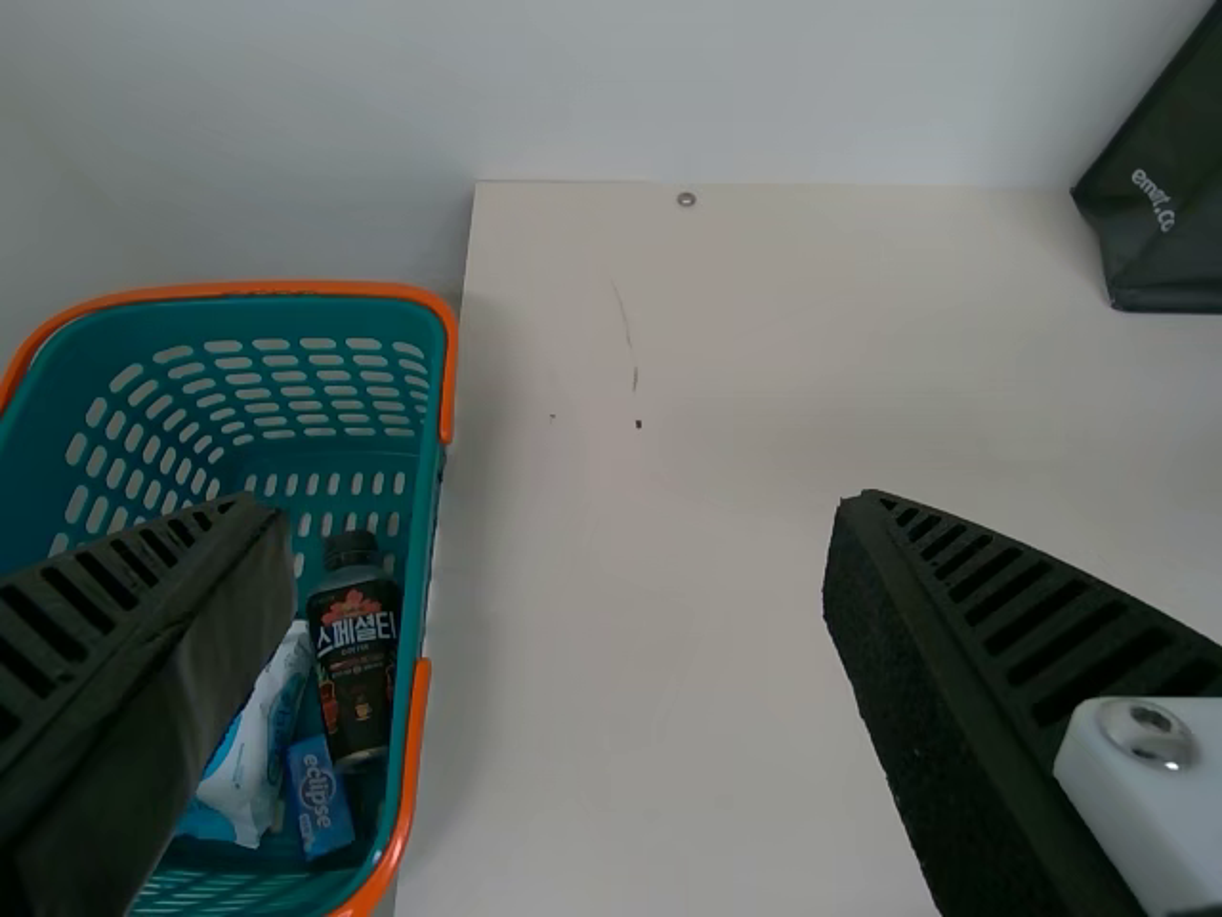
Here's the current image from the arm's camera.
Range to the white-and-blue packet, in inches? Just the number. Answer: 19.0
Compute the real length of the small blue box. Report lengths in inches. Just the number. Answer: 3.0
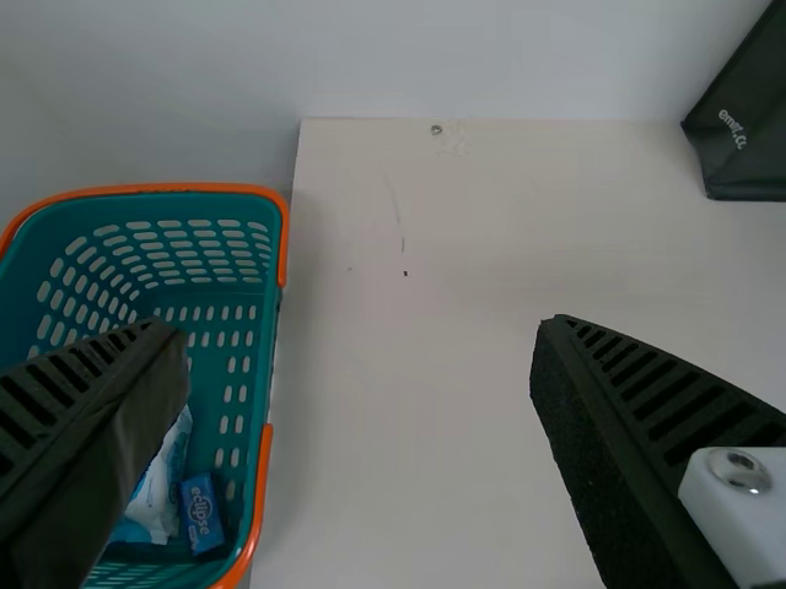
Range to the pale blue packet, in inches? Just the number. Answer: 19.3
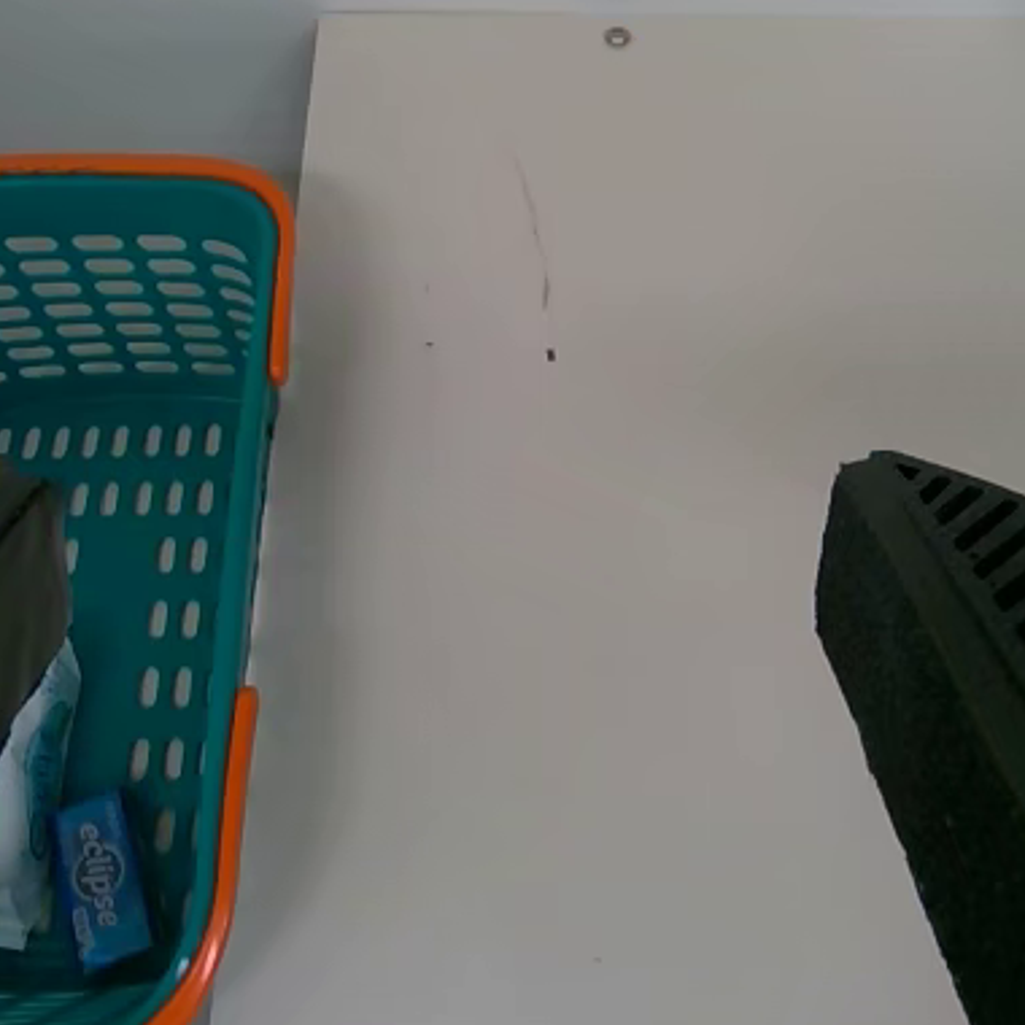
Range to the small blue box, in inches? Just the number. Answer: 19.8
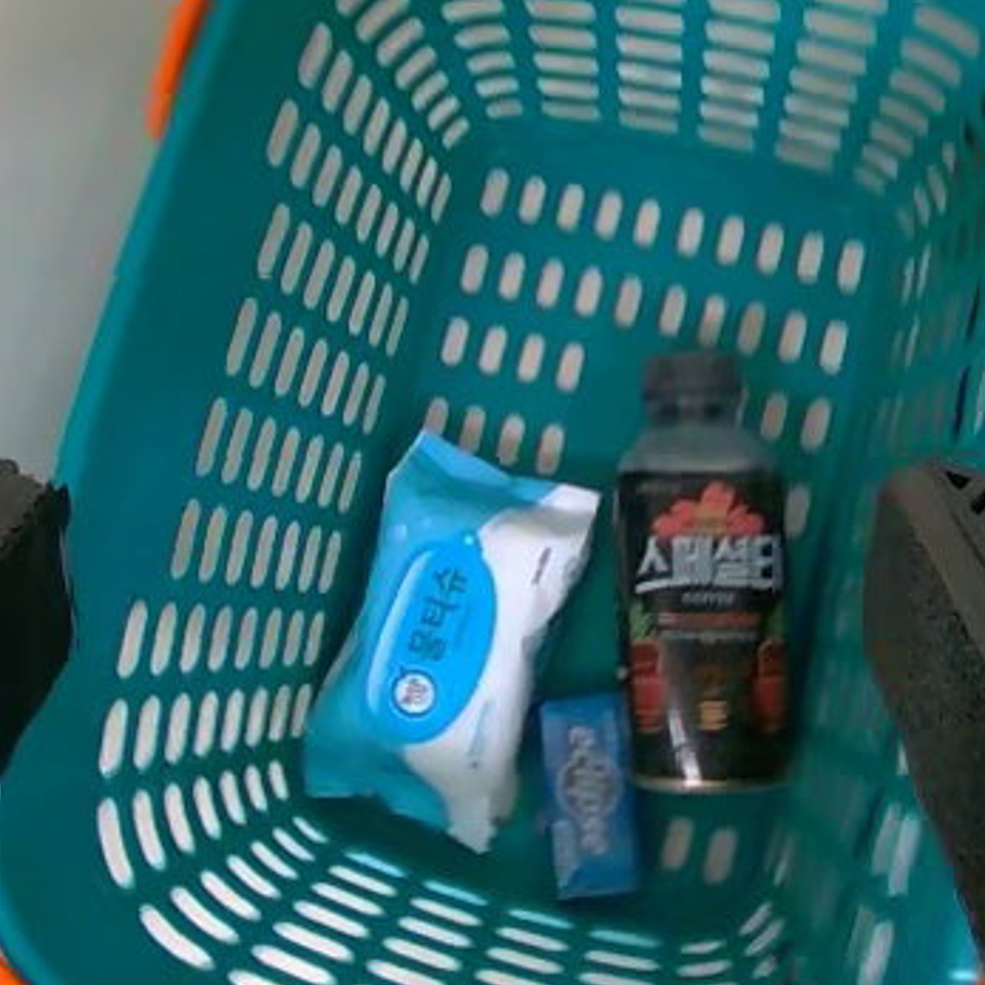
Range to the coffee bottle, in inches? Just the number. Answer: 15.8
